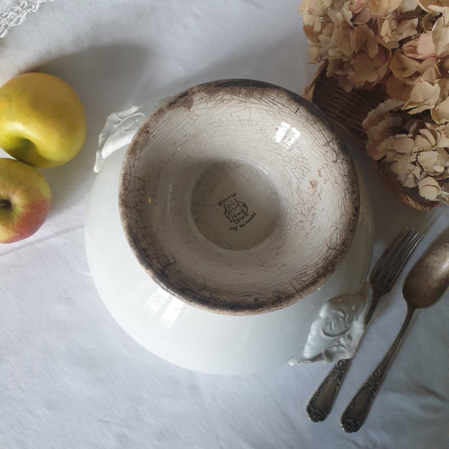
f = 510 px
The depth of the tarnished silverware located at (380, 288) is 47.9 centimetres.
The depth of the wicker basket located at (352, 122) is 48.0 centimetres.
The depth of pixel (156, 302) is 38.6 centimetres.
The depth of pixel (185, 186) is 42.7 centimetres.
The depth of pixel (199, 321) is 38.3 centimetres.
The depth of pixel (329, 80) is 48.0 centimetres.
